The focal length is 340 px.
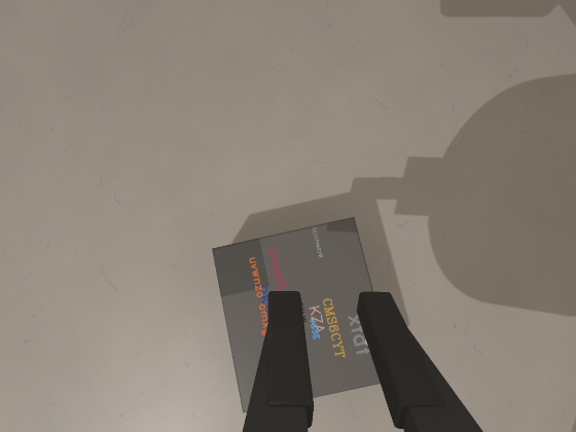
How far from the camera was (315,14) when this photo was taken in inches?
8.97

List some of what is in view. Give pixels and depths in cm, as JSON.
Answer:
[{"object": "box", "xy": [325, 301], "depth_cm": 16.4}]

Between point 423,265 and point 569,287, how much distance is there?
3.18 inches

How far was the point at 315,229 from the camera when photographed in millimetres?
169

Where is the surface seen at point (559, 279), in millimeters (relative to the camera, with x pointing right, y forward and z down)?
(153, 198, 36)

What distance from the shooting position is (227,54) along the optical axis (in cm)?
22.5

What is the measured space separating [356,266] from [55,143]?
205 mm

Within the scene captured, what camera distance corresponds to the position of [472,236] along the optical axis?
0.20 meters

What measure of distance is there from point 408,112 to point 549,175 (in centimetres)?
9.0

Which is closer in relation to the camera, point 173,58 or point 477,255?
point 477,255

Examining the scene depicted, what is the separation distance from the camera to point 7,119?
0.22 metres

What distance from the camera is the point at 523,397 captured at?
188 mm

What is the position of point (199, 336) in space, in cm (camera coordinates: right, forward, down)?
(-5.2, 19.6, 7.1)

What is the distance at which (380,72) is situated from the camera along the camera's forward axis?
0.22 m

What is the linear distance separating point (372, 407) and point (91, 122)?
0.24m

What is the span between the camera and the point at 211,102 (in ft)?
0.72
